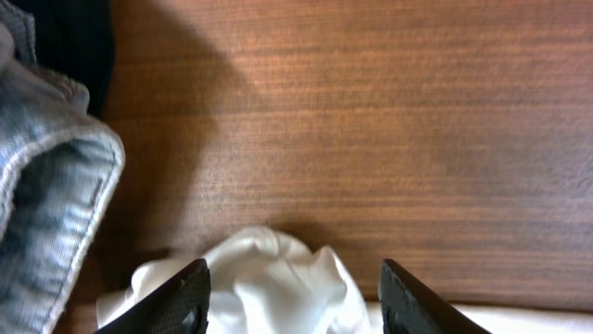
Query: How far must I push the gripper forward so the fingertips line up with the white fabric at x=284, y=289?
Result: About 26 mm
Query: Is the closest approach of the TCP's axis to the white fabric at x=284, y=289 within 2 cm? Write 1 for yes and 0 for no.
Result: 0
